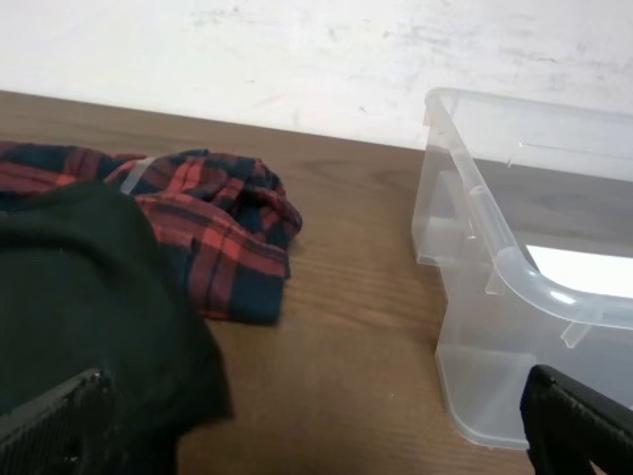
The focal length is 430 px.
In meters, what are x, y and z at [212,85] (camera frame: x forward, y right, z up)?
(0.588, -0.143, 0.210)

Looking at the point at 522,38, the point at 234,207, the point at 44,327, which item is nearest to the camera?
the point at 44,327

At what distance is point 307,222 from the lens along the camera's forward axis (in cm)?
43.1

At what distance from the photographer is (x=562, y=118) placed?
40.7 cm

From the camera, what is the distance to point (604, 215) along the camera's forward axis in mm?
456

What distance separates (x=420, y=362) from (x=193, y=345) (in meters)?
0.159

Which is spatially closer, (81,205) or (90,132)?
(81,205)

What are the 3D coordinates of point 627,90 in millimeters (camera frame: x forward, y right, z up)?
(548, 397, 188)

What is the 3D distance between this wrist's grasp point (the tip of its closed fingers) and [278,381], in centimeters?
19.3

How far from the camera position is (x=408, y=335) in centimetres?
32.4

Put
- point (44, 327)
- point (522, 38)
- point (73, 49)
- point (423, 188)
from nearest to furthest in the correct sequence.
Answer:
point (44, 327) < point (423, 188) < point (522, 38) < point (73, 49)

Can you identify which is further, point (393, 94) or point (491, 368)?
point (393, 94)

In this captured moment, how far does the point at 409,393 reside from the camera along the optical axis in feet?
0.929

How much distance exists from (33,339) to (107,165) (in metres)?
0.207

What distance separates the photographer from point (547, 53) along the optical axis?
53.0 cm

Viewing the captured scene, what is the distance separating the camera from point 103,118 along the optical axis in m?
0.577

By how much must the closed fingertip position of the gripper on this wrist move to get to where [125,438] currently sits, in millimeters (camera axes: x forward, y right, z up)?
(106, -89, -62)

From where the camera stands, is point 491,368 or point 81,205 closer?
point 491,368

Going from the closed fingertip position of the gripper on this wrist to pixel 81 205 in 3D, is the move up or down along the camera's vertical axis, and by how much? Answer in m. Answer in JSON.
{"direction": "up", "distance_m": 0.055}

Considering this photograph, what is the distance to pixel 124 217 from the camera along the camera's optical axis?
0.907 ft

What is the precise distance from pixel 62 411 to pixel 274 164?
46.2 centimetres

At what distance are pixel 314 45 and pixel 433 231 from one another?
31.6 cm

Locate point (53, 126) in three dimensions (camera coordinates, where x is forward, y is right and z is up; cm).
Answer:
(54.0, -33.7, 14.3)

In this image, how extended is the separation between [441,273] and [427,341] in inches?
3.06

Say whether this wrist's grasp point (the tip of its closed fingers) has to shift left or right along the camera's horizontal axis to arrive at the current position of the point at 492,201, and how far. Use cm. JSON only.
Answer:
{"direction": "right", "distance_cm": 10.1}

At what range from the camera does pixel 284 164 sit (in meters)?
0.528

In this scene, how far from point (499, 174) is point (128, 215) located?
35.4 cm
